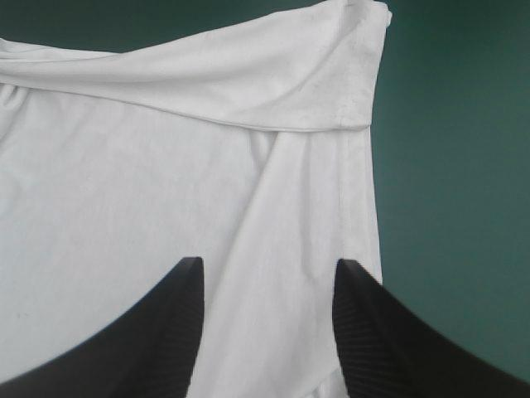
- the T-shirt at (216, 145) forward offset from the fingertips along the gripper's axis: 23 centimetres
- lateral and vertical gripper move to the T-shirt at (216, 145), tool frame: left 4 centimetres, then down 2 centimetres
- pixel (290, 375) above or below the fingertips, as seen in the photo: below
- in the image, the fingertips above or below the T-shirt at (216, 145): below
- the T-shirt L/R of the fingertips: left
